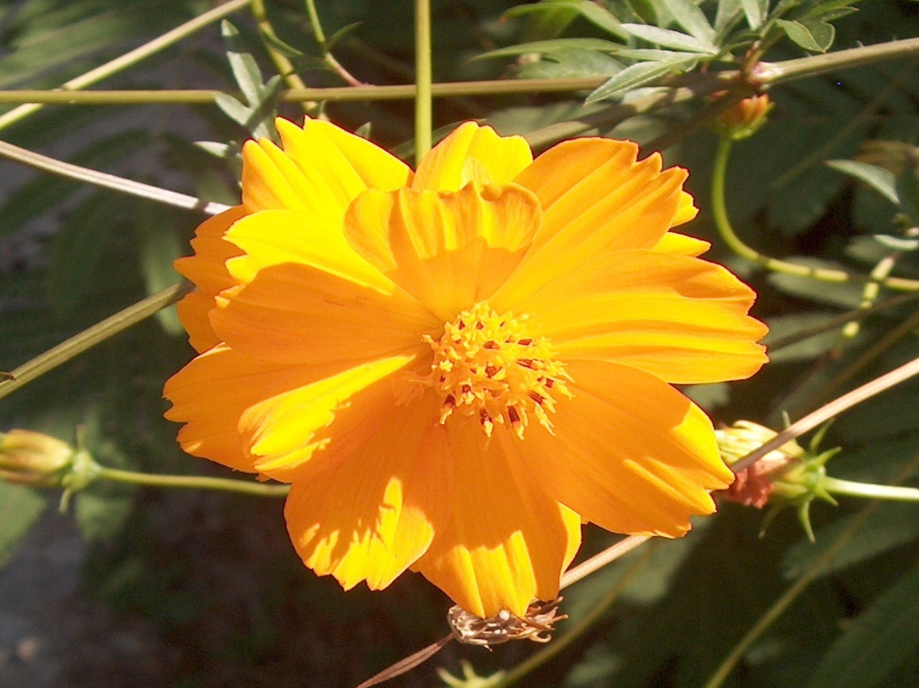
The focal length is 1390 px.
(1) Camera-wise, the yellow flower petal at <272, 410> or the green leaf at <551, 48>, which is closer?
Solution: the yellow flower petal
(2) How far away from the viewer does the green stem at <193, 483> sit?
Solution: 17.0 centimetres
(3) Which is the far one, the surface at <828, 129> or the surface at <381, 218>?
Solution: the surface at <828, 129>
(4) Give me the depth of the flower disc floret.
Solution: 14.1 centimetres
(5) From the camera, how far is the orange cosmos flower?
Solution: 13.9 centimetres
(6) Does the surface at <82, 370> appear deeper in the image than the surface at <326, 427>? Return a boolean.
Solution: true
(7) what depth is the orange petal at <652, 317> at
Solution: 13.5 centimetres
